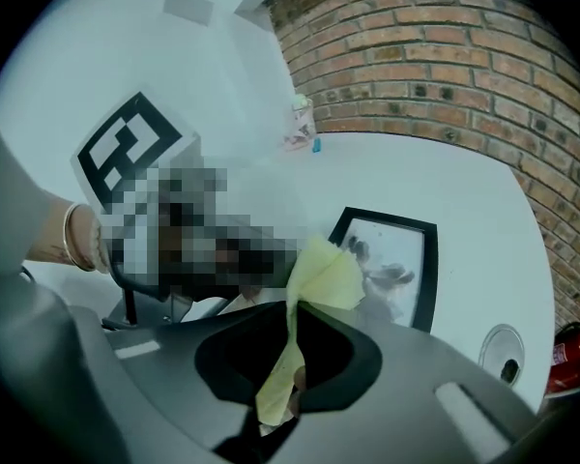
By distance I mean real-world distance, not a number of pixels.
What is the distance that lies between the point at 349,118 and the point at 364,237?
55.4 centimetres

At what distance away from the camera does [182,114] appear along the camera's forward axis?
15.22 inches

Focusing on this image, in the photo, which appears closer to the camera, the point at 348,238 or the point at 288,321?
the point at 288,321

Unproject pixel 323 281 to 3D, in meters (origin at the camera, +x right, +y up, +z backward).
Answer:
(0.028, -0.042, -0.117)

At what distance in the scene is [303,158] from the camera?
0.401 m

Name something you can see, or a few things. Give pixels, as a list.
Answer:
- pale yellow cloth (326, 275)

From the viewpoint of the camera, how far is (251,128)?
1.667ft

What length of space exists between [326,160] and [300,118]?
1.006 feet

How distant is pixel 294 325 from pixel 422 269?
0.125 metres

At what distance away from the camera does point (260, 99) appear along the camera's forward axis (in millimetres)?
468

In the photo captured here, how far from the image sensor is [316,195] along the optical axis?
24.1 centimetres

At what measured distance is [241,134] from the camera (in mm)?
498

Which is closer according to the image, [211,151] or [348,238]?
[348,238]

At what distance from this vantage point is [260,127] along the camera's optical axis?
1.718 ft

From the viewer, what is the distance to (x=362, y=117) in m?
0.414

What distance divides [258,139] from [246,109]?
0.435ft

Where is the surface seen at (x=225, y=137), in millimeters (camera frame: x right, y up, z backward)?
(-247, 359, -475)

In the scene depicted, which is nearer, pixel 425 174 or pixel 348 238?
pixel 348 238
